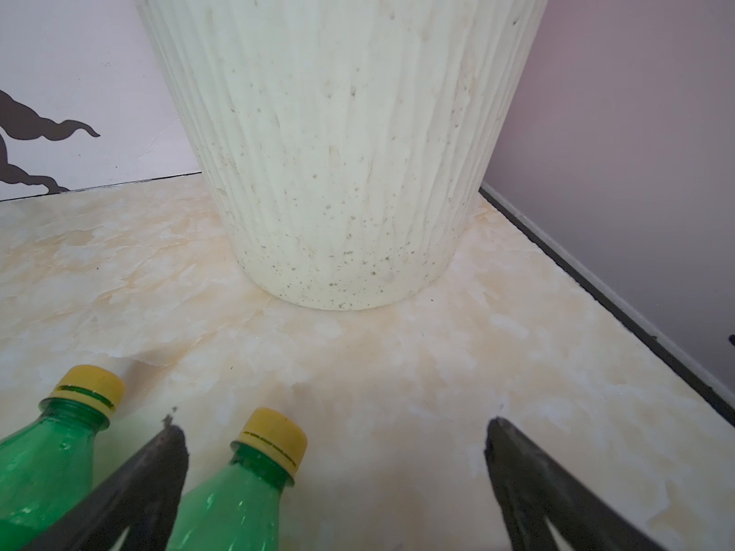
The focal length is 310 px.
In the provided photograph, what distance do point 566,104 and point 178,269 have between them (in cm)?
40.2

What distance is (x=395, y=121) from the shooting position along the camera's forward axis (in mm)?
139

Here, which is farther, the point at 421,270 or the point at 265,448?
the point at 421,270

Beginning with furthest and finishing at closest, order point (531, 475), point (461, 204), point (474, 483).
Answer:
point (461, 204), point (474, 483), point (531, 475)

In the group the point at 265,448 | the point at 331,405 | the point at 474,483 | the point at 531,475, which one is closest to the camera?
the point at 531,475

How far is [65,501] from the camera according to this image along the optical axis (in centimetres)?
11.7

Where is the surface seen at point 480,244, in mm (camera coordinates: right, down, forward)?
(101, -28, 297)

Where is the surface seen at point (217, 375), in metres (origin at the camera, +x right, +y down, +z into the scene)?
(-0.099, 0.061, 0.194)

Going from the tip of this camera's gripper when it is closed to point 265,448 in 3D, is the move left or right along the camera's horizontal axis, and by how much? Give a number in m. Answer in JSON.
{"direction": "left", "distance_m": 0.031}

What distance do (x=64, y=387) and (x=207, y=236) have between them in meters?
0.175

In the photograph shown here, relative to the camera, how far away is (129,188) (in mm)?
350

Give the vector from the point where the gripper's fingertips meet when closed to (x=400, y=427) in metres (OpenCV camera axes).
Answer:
(0.029, 0.034, 0.085)

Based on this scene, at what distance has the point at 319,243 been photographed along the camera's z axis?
185 mm

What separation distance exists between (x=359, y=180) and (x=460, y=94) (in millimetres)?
58

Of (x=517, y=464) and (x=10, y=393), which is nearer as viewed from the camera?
(x=517, y=464)

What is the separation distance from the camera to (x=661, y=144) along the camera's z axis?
0.862 ft

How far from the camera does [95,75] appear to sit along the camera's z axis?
324 mm

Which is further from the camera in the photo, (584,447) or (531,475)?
(584,447)

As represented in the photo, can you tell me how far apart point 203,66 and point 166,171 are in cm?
35.3

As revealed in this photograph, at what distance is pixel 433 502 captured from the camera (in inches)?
6.23

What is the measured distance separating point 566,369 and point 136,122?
512 mm

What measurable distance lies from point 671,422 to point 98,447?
0.319m

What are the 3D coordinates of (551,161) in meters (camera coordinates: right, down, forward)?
(0.198, -0.118, 0.357)

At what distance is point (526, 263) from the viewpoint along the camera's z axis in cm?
28.1

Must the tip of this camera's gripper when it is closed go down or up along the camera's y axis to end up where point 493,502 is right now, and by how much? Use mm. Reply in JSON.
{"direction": "down", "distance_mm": 56}

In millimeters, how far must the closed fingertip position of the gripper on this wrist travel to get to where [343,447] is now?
86

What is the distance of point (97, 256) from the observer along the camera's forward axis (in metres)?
0.264
